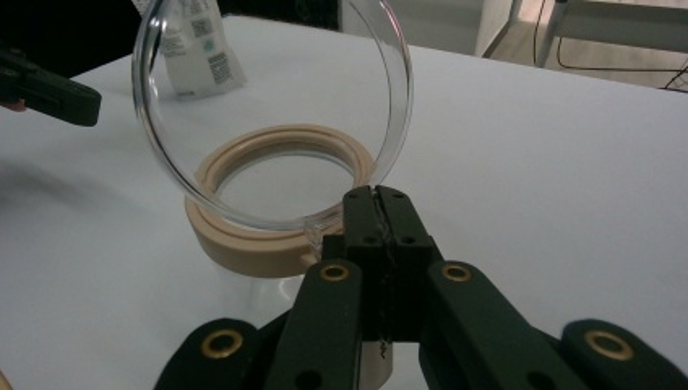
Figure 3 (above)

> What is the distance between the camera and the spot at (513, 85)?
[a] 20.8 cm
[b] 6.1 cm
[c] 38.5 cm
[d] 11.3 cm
c
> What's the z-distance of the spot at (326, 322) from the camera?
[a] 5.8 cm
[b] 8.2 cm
a
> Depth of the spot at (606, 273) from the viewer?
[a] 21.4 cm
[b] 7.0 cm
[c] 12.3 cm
a
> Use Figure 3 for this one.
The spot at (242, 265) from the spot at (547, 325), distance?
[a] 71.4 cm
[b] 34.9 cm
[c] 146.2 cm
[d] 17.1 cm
d
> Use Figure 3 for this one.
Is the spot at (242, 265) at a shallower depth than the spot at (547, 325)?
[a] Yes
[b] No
a
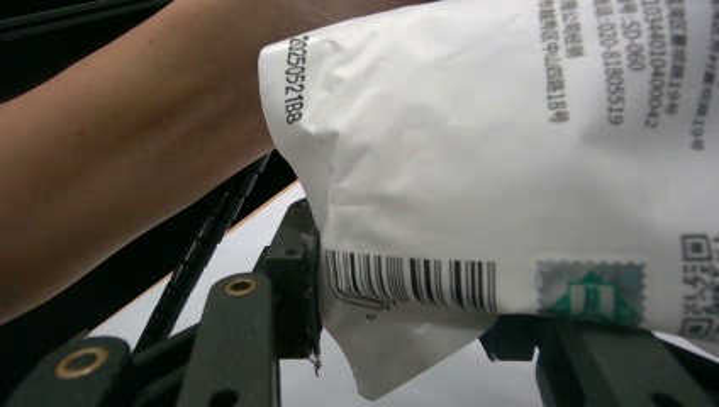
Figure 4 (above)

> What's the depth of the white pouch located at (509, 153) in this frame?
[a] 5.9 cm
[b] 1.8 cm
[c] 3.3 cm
a
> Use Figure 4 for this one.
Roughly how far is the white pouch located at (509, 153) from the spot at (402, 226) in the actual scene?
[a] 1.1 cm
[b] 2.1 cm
b
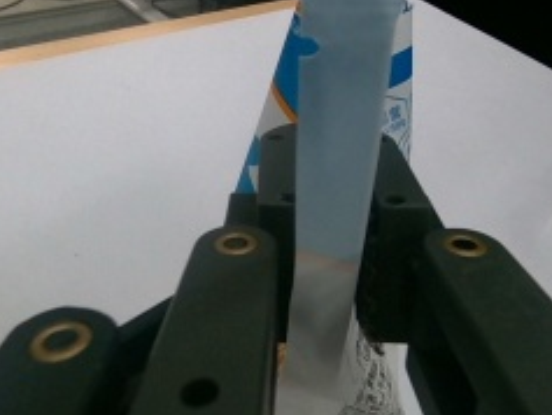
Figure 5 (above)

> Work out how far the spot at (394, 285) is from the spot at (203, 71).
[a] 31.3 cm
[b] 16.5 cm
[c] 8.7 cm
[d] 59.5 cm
a
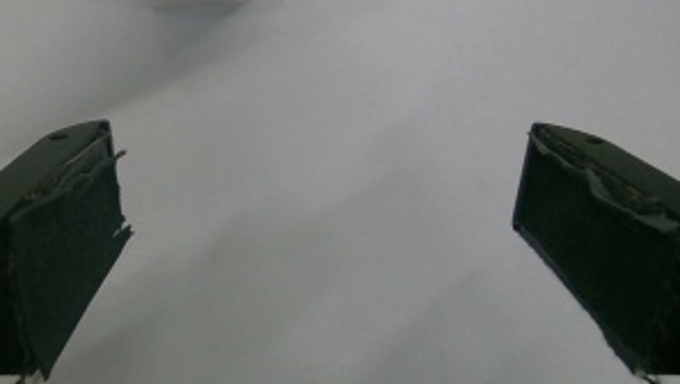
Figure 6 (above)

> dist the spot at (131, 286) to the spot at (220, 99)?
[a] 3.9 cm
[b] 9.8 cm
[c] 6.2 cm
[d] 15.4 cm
c
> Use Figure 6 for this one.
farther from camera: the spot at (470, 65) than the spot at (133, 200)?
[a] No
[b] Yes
b
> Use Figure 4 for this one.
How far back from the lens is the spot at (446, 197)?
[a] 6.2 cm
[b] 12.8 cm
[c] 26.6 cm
a
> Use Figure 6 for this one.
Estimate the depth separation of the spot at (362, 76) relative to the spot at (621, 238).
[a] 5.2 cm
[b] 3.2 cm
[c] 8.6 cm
c
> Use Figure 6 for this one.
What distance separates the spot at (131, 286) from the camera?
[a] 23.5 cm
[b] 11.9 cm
b
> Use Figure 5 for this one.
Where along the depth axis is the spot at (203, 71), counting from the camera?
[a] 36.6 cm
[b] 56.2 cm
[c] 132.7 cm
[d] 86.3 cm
a
